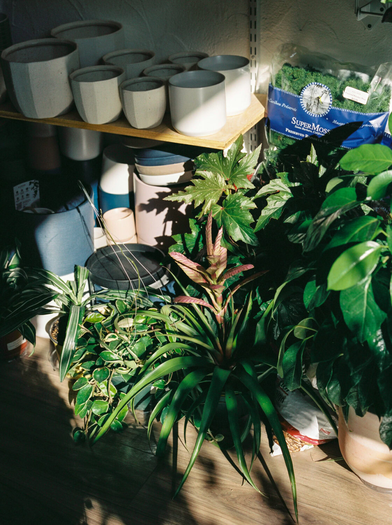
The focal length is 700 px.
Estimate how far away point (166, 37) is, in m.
1.722
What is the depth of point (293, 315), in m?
1.432
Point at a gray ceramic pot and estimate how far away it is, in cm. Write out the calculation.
Location: (92, 38)
Endpoints: (50, 33), (123, 41)
Apparent size = sqrt((123 - 50)^2 + (41 - 33)^2) = 73 px
Real size: about 17.5 cm
Distance from the camera = focal length * real size / apparent size = 700 * 17.5 / 73 = 167.8 cm
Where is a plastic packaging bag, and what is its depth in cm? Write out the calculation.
Location: (300, 420)
Endpoints: (277, 378), (317, 444)
Apparent size = sqrt((317 - 277)^2 + (444 - 378)^2) = 77 px
Real size: about 16.6 cm
Distance from the camera = focal length * real size / apparent size = 700 * 16.6 / 77 = 150.9 cm
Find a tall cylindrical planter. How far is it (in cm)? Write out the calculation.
Location: (56, 238)
Endpoints: (21, 241), (93, 234)
Apparent size = sqrt((93 - 21)^2 + (241 - 234)^2) = 72 px
Real size: about 18.2 cm
Distance from the camera = focal length * real size / apparent size = 700 * 18.2 / 72 = 176.9 cm
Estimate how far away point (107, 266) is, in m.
1.770
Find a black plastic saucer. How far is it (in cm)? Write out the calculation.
Location: (125, 265)
Endpoints: (88, 268), (161, 261)
Apparent size = sqrt((161 - 88)^2 + (268 - 261)^2) = 73 px
Real size: about 18.4 cm
Distance from the camera = focal length * real size / apparent size = 700 * 18.4 / 73 = 176.4 cm
